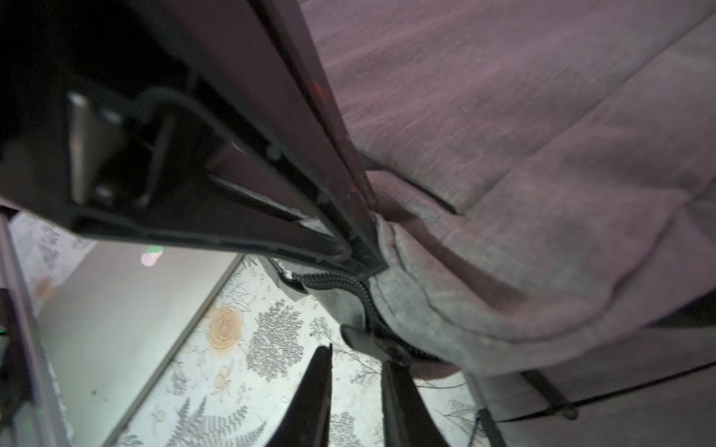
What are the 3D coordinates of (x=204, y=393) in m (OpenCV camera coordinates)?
(-0.139, 0.151, 0.233)

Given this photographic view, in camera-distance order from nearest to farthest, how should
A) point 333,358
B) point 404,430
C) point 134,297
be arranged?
1. point 404,430
2. point 333,358
3. point 134,297

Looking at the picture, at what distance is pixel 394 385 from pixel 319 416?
2.3cm

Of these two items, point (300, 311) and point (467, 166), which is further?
point (300, 311)

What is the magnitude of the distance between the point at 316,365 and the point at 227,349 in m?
0.21

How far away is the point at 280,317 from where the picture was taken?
0.24 meters

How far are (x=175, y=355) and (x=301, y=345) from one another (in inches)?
5.58

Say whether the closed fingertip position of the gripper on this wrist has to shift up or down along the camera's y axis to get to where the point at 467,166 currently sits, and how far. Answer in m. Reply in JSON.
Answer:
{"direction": "up", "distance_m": 0.069}

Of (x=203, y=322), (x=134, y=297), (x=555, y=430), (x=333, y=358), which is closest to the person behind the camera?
(x=555, y=430)

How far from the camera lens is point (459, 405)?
6.95 inches

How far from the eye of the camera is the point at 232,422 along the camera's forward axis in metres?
0.22

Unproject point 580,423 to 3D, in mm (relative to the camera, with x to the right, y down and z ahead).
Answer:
(120, 101, 133)

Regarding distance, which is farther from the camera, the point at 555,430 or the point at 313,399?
the point at 555,430

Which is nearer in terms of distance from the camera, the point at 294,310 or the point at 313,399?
the point at 313,399

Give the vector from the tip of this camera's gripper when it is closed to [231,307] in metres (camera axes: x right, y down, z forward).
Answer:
(-0.127, 0.034, 0.163)

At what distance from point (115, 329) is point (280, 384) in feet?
0.69

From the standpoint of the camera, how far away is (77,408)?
0.26 meters

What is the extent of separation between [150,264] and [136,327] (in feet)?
0.22

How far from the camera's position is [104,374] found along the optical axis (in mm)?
260

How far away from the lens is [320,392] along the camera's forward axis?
72 mm

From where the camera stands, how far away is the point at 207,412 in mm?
226

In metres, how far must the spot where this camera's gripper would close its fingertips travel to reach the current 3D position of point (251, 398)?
0.18

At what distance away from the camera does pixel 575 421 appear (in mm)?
134

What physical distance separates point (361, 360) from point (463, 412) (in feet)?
0.26

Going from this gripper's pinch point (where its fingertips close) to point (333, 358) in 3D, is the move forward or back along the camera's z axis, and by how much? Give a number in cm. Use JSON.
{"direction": "forward", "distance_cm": 11.6}

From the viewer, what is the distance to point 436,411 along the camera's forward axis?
0.18 m

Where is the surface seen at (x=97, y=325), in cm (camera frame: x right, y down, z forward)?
(-29.4, 11.3, 28.8)
